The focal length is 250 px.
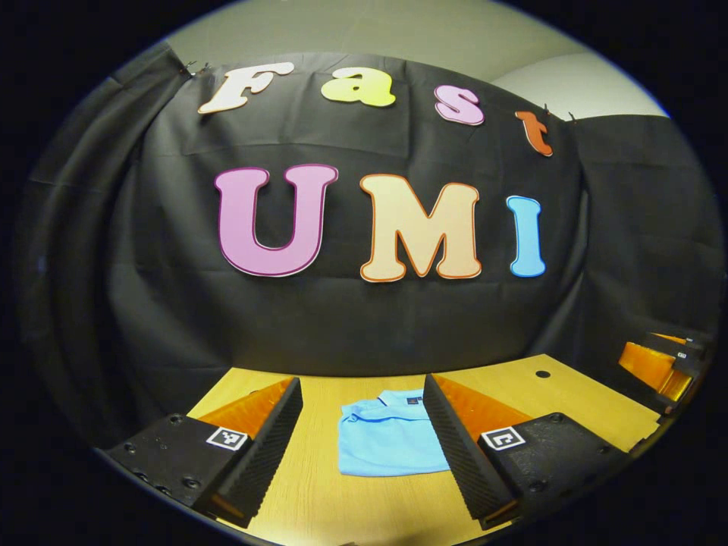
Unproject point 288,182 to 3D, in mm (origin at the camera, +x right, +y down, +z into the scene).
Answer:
(-184, -252, 536)

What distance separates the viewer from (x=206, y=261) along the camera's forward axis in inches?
20.65

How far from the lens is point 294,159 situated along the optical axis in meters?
0.541

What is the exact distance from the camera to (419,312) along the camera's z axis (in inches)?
23.65

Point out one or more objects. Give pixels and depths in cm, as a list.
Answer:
- black wall cloth (366, 318): 59.1 cm

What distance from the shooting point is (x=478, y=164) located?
0.595 meters

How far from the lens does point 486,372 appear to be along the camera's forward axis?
0.604 metres

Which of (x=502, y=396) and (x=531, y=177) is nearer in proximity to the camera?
(x=502, y=396)

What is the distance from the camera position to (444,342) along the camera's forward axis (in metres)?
0.623

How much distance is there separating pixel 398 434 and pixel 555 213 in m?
0.879

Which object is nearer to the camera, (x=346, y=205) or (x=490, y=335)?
(x=346, y=205)

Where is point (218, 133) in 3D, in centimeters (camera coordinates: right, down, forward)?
(-43.5, -47.8, 51.5)

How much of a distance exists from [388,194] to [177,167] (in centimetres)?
63.3

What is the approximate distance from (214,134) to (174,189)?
223 millimetres

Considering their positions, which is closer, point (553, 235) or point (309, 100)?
point (309, 100)

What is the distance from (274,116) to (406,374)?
940 millimetres

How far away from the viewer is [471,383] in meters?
0.557

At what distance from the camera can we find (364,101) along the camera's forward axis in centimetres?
56.9
